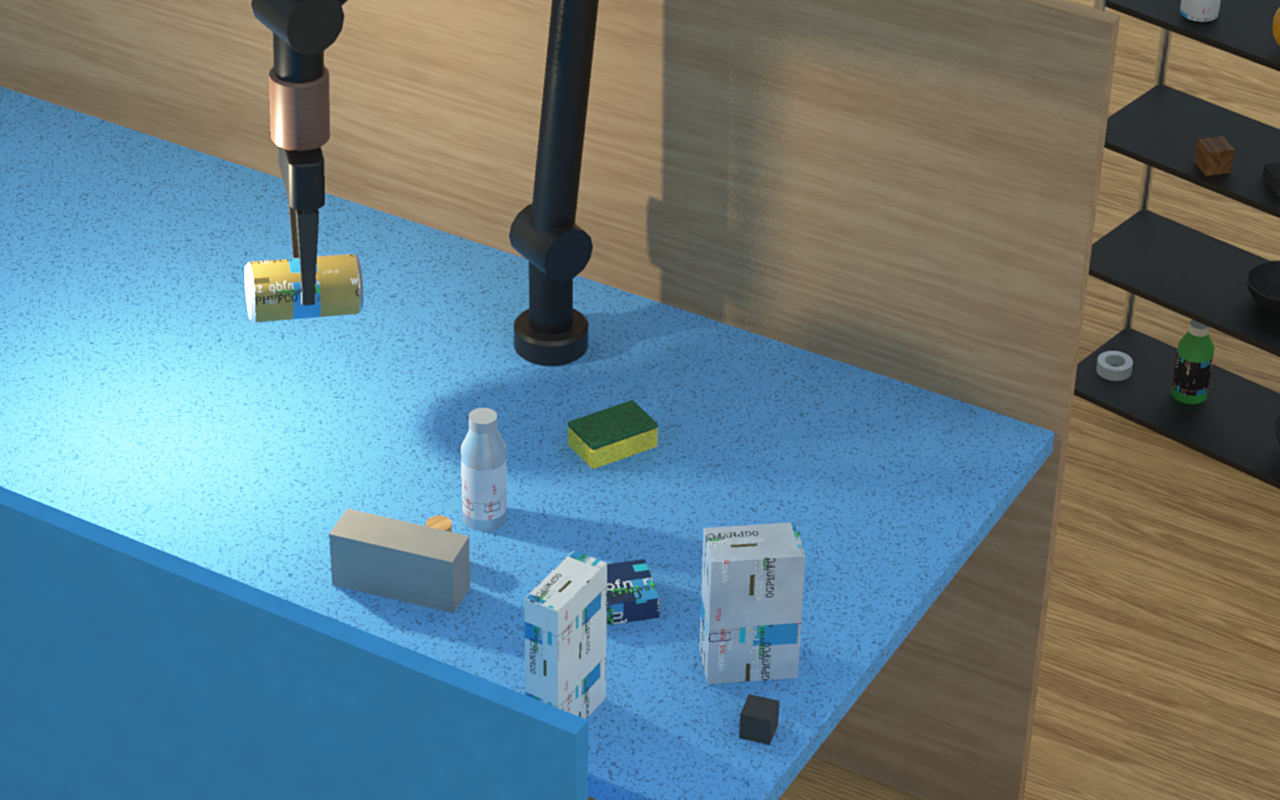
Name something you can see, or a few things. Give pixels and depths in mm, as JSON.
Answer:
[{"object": "box", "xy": [751, 602], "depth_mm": 2900}]

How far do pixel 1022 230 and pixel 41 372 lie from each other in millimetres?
1140

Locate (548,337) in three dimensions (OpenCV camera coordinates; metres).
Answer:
(-0.107, -0.073, 3.402)

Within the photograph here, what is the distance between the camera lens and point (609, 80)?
3.396 meters

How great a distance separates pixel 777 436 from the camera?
3.308m

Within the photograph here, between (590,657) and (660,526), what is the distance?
0.327m

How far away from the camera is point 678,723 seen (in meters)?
2.906

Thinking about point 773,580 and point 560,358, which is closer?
point 773,580

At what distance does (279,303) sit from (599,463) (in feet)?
1.309

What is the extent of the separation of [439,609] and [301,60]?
0.585 meters

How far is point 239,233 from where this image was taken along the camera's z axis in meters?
3.644

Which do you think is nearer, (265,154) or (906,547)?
(906,547)

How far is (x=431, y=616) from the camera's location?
9.964 ft

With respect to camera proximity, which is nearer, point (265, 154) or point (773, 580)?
point (773, 580)

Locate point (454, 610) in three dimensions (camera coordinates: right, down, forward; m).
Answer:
(-0.193, 0.219, 3.042)

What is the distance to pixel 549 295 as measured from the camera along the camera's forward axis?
11.072 feet

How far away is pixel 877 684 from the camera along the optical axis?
12.030 ft

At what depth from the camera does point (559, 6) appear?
10.465 ft
